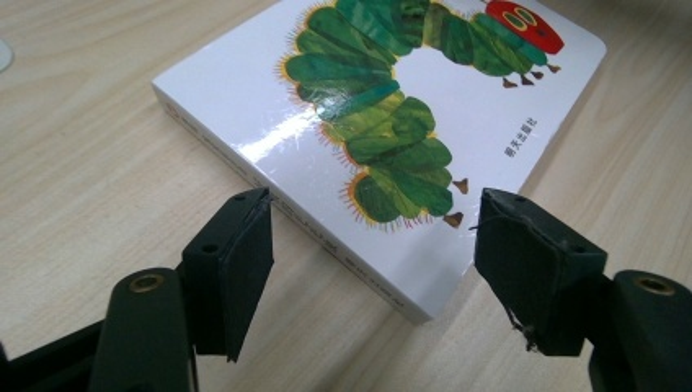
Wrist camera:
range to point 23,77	14.2 cm
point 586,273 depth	6.5 cm
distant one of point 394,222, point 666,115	point 666,115
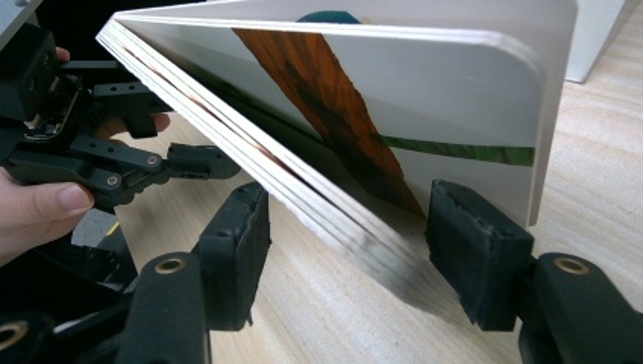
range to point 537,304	6.6 cm
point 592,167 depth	14.8 cm
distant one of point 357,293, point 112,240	point 112,240
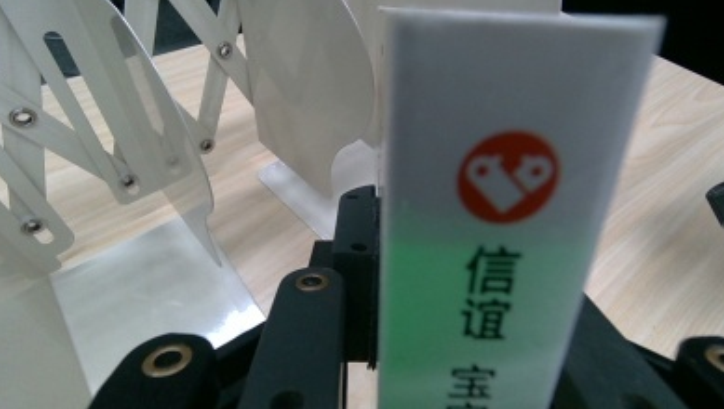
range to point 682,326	23.2 cm
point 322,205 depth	27.7 cm
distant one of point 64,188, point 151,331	point 64,188
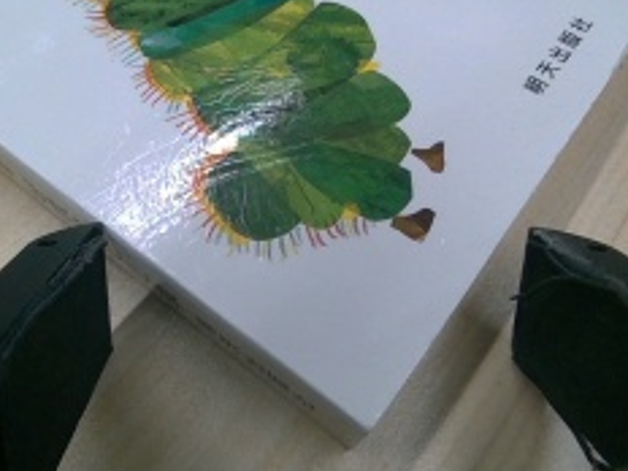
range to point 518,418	10.3 cm
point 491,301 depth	11.0 cm
